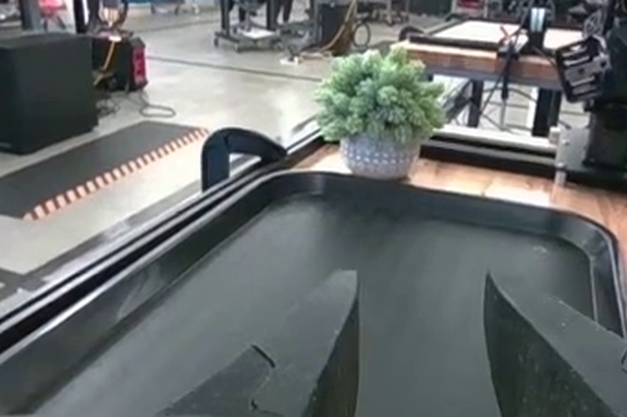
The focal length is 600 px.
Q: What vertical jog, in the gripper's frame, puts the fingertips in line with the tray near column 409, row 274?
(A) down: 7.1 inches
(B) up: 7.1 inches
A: (A)
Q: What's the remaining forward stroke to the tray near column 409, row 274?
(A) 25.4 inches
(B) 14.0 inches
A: (B)
